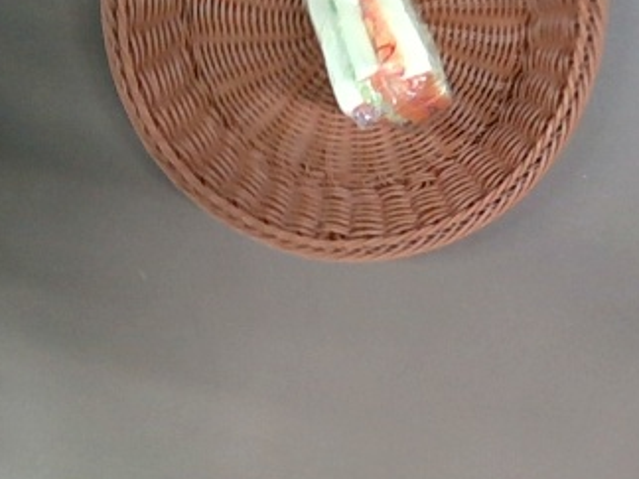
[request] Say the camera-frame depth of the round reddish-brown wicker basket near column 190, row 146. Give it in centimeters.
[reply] 50.1
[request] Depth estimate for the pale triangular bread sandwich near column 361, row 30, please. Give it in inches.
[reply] 15.5
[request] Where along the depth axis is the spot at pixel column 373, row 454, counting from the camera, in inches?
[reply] 24.4
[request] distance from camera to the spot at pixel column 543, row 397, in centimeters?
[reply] 58.2
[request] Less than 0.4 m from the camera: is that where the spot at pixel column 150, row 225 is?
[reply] no
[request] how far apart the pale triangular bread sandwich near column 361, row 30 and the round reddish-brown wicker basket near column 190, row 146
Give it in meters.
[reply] 0.157
